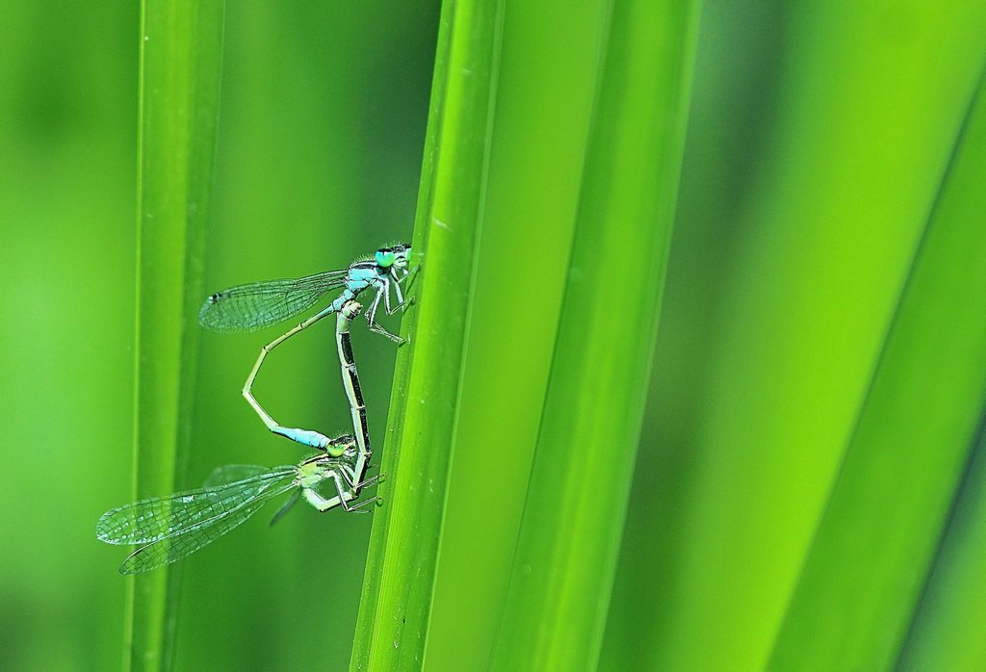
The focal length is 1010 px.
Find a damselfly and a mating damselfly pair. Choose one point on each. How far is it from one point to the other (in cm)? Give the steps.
Damselfly: pixel (228, 505), depth ≈ 9.3 cm
Mating damselfly pair: pixel (258, 481), depth ≈ 9.6 cm
Difference across the image ≈ 0.3 cm
Depth difference = 9.6 - 9.3 = 0.3 cm
Total distance = sqrt(difference across the image^2 + depth difference^2) = sqrt(0.3^2 + 0.3^2) = 0.4 cm
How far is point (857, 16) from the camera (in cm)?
7.7
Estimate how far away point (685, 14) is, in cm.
7.1
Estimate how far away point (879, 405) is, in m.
0.069
